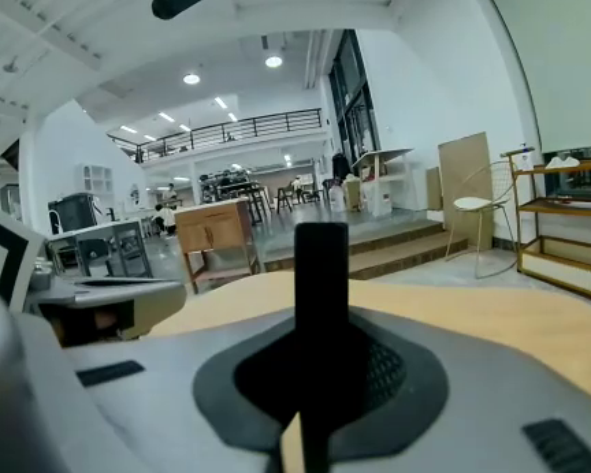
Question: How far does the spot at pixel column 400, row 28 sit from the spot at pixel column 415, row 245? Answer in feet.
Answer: Close to 9 feet.

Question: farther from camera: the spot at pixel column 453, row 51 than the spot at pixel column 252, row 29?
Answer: No.

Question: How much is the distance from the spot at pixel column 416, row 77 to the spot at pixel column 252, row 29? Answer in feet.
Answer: Around 6 feet, point to point.

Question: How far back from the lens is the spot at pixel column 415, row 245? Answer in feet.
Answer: That's 5 feet.

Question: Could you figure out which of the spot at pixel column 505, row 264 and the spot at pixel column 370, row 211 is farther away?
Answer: the spot at pixel column 370, row 211

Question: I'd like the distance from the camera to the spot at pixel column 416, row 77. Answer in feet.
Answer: Depth: 5 feet.

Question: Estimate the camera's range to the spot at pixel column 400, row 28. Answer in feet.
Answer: It's about 5 feet away.

